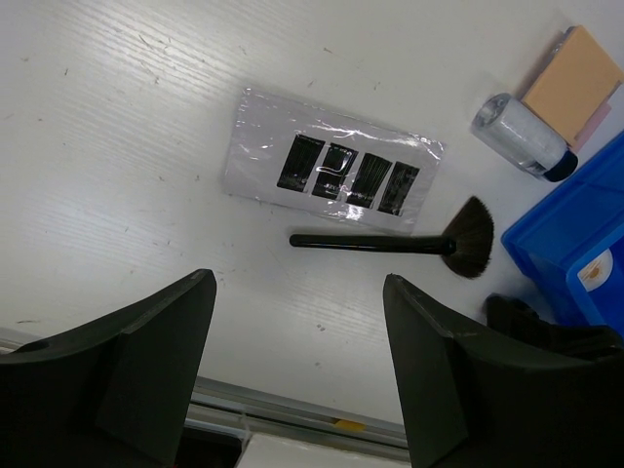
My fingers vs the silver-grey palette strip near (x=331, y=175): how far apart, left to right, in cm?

That's 2.1 centimetres right.

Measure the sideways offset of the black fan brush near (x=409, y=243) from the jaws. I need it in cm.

Roughly 9.1 centimetres right for the black fan brush near (x=409, y=243).

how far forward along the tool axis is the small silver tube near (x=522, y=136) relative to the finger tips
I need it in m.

Estimated 0.167 metres.

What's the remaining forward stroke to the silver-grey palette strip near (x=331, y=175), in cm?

Still 15.2 centimetres.

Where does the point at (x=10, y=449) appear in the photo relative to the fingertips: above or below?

The point at (x=10, y=449) appears below the fingertips in the photo.

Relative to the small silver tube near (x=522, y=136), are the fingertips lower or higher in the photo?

The fingertips are lower in the photo.

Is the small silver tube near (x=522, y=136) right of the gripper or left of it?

Right, as far as I can tell.

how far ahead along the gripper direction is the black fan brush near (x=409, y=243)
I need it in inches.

Approx. 5.1 inches.

